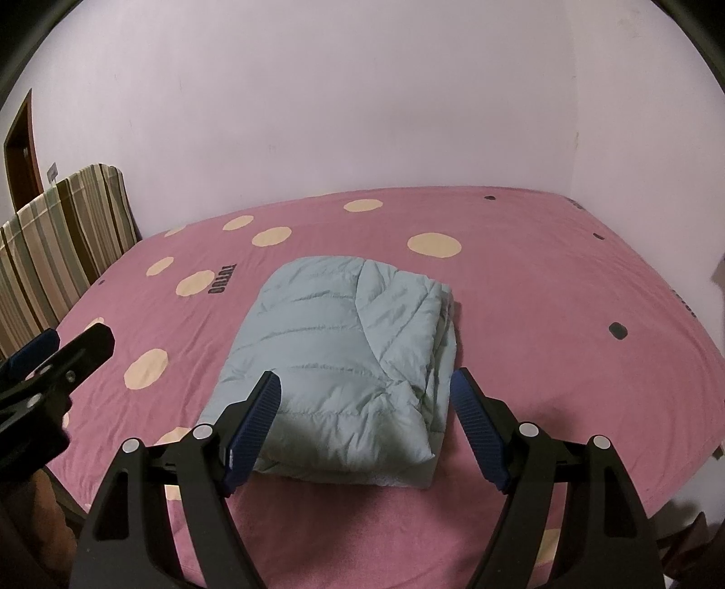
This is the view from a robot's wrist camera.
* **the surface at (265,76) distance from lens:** 59.0 centimetres
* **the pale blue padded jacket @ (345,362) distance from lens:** 23.8 centimetres
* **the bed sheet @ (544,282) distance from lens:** 40.5 centimetres
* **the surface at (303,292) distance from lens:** 32.6 centimetres
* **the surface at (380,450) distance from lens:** 17.7 centimetres
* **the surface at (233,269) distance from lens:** 54.8 centimetres
